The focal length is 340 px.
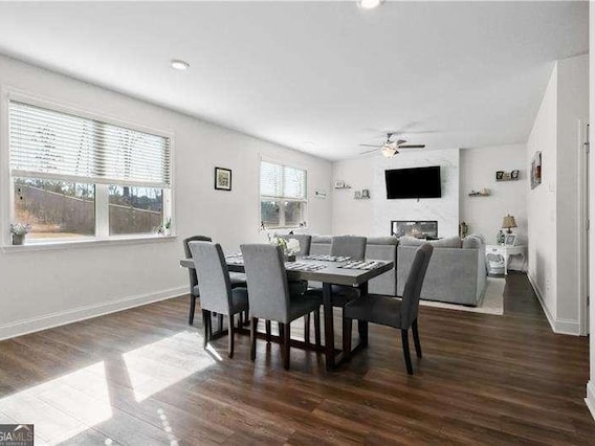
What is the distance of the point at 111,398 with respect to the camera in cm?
221

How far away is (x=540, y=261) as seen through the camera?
4.67 metres

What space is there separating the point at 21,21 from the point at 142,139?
1.94 metres

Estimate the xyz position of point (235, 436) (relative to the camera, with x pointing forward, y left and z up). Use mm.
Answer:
(1830, 332, -1137)

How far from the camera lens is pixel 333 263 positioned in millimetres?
3106

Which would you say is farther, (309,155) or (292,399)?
(309,155)

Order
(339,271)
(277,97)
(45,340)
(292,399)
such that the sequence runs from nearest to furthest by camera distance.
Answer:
1. (292,399)
2. (339,271)
3. (45,340)
4. (277,97)

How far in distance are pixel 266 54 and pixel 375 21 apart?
1.06 metres

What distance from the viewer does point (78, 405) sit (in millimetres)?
2135

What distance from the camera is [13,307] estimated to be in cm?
336

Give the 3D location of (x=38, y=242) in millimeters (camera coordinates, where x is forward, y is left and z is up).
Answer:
(3597, 2688, -201)

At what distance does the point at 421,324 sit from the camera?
363cm

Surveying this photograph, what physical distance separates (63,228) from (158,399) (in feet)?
8.54

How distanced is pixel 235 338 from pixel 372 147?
5.40 m

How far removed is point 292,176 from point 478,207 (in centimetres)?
422

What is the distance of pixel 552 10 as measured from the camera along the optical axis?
97.8 inches

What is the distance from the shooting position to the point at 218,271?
281 centimetres

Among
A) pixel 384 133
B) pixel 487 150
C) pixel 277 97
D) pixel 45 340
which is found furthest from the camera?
pixel 487 150

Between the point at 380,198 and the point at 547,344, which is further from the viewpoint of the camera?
the point at 380,198

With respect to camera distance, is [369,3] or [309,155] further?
[309,155]

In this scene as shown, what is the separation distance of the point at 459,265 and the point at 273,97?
3.17m

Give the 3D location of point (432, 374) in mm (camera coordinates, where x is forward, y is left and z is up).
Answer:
(2492, -988, -1111)

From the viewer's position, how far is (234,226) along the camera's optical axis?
19.7 ft
